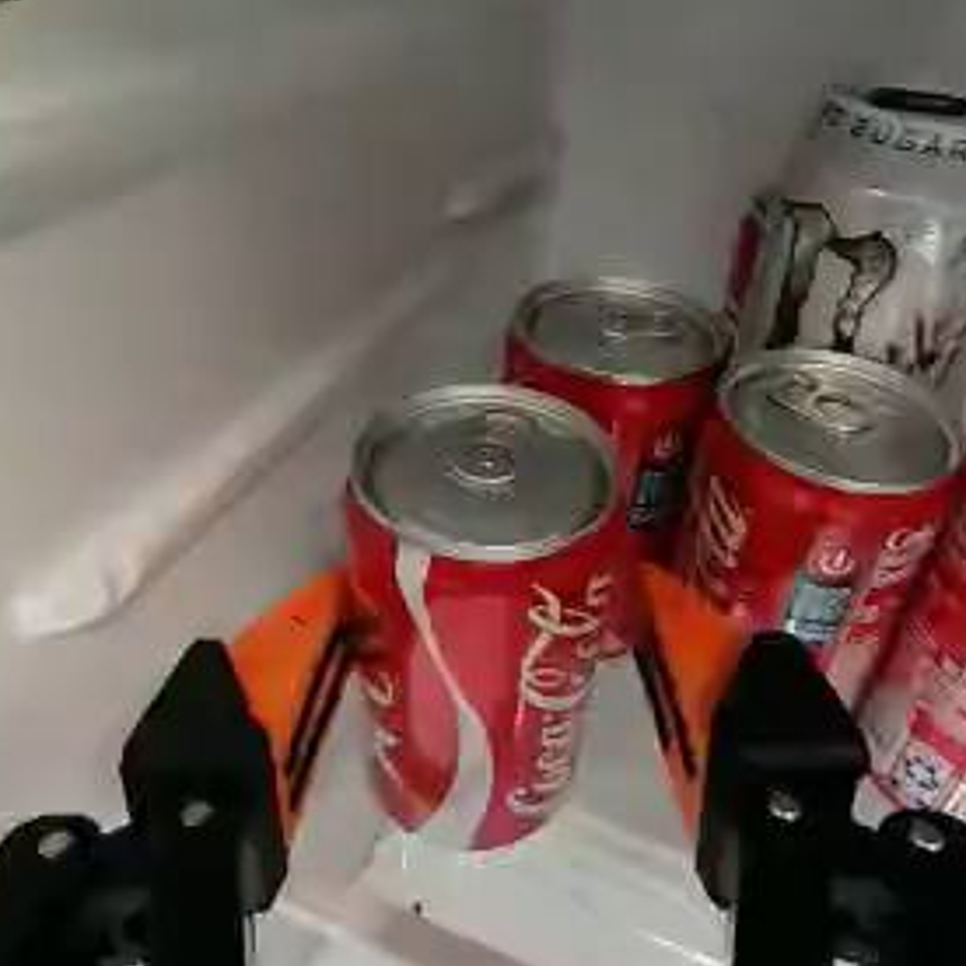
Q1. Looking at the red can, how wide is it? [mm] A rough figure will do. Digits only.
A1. 52

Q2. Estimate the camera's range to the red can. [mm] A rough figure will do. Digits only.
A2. 155

